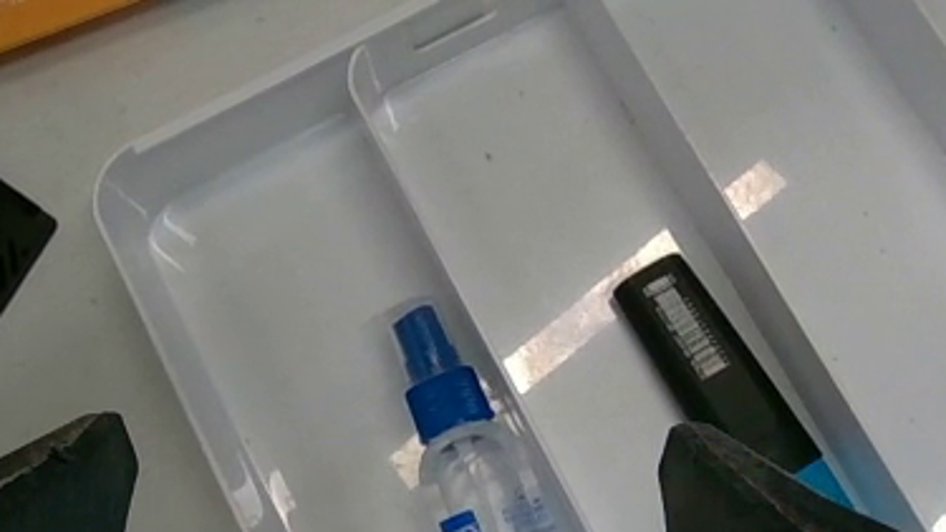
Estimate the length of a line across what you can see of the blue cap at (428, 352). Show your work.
Actual size ≈ 3.6 cm
Edge pixels: (413, 311), (456, 424)
Size in pixels = √((456 - 413)² + (424 - 311)²) = 121 px
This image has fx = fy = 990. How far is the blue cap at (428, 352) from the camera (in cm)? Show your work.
Depth = focal length · actual size / size in pixels = 990 · 3.6 / 121 = 29.5 cm
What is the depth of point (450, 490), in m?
0.277
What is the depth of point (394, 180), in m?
0.294
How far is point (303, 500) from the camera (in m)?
0.304
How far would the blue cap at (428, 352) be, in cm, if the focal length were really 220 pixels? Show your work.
Depth = focal length · actual size / size in pixels = 220 · 3.6 / 121 = 6.5 cm
